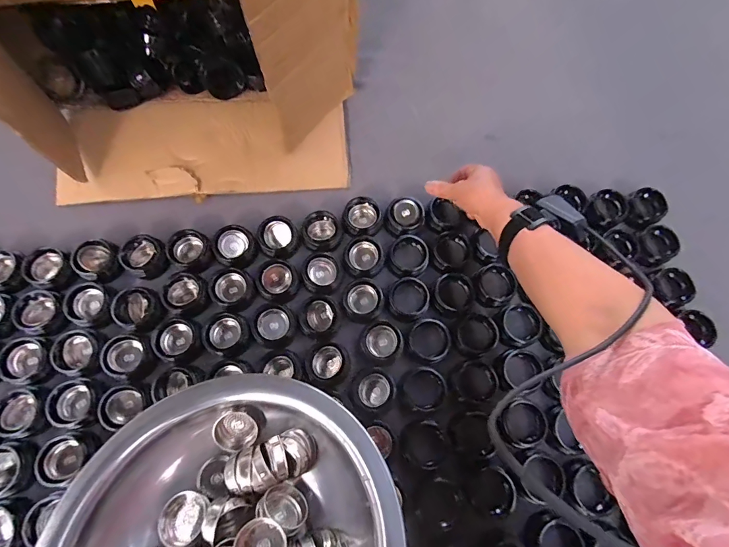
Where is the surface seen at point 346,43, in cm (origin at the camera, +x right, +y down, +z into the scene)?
(-3.0, -38.2, 62.8)

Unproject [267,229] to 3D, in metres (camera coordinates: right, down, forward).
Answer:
(-0.158, -0.073, 0.620)

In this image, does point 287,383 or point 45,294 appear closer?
point 287,383

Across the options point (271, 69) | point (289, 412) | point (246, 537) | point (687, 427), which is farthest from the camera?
point (271, 69)

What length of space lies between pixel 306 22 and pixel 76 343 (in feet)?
1.864

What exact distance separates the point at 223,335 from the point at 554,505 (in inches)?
20.40

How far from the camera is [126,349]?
561 mm

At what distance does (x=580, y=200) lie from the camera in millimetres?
652

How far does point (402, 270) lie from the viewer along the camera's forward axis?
0.611 meters

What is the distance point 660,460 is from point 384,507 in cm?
22.2

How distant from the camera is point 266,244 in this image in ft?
2.035

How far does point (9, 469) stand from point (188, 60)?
0.677m

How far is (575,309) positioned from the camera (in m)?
0.361

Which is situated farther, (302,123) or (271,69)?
(302,123)

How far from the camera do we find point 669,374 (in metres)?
0.255

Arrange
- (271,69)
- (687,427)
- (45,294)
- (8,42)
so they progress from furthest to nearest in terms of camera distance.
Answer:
1. (8,42)
2. (45,294)
3. (271,69)
4. (687,427)

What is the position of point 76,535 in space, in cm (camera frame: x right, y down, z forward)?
(-25.5, 23.3, 33.6)

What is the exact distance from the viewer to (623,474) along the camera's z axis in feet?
0.800

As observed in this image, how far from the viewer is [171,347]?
1.833ft

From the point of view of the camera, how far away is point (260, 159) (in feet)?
2.152

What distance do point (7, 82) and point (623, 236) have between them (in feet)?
3.164

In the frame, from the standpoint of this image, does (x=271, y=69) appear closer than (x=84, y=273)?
Yes

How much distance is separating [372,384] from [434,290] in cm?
17.7
